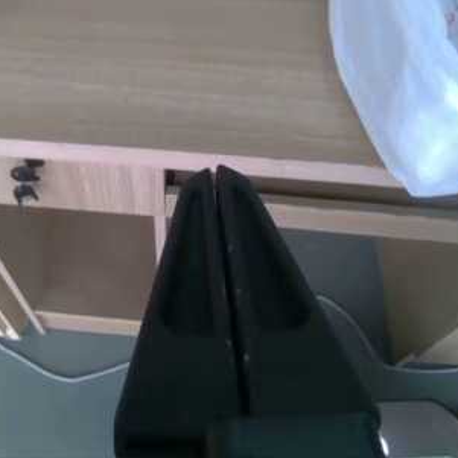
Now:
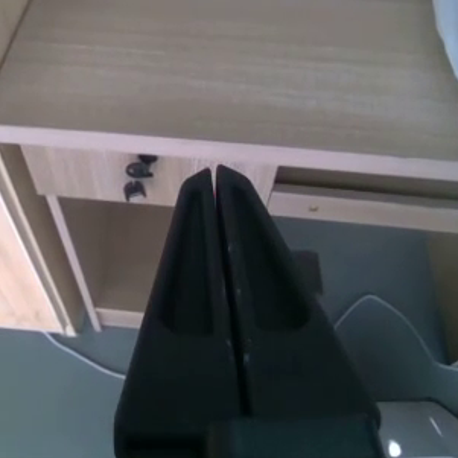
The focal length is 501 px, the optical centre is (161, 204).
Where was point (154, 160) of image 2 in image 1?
[41, 164]
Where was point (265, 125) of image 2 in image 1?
[142, 128]
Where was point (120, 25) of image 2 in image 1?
[15, 28]
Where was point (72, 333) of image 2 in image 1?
[15, 337]
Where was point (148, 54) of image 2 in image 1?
[37, 57]
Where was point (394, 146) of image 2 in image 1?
[271, 148]
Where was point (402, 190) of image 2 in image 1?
[298, 192]
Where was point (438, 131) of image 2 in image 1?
[318, 132]
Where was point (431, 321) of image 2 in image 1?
[377, 322]
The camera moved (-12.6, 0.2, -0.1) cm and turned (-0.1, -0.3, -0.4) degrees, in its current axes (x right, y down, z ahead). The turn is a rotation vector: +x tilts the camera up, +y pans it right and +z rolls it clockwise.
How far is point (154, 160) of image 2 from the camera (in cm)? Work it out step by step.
Same point in image 1: (41, 164)
Lens distortion: small
With the camera's turn undone = (41, 164) rotated by (0.1, 0.3, 0.4) degrees = (44, 162)
Parallax in x = 44 - 154 = -110 px
Pixels from centre = 44 - 161 = -117 px
Depth = (focal length * move right - pixels from centre * move ahead) / parallax = (501 * (-12.6) - (-117) * (-0.1)) / (-110) = (-6312.6 - 11.7) / (-110) = -6324.3 / (-110) = 57.5 cm
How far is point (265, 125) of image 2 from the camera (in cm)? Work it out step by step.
Same point in image 1: (142, 128)
Lens distortion: small
With the camera's turn undone = (142, 128) rotated by (0.1, 0.3, 0.4) degrees = (145, 127)
Parallax in x = 145 - 265 = -120 px
Pixels from centre = 145 - 161 = -16 px
Depth = (focal length * move right - pixels from centre * move ahead) / parallax = (501 * (-12.6) - (-16) * (-0.1)) / (-120) = (-6312.6 - 1.6) / (-120) = -6314.2 / (-120) = 52.6 cm
